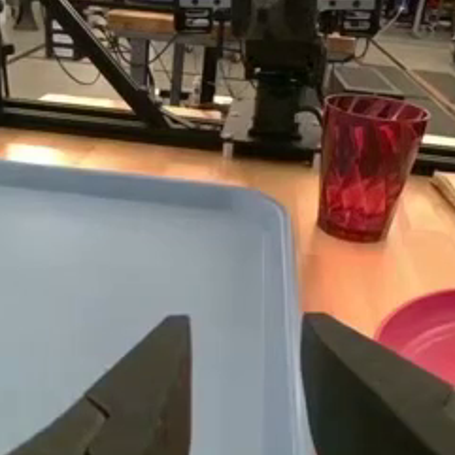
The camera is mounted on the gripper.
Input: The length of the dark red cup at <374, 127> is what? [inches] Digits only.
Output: 5.1
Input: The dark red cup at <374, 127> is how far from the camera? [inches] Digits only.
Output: 19.5
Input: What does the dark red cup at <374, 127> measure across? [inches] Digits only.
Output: 2.8
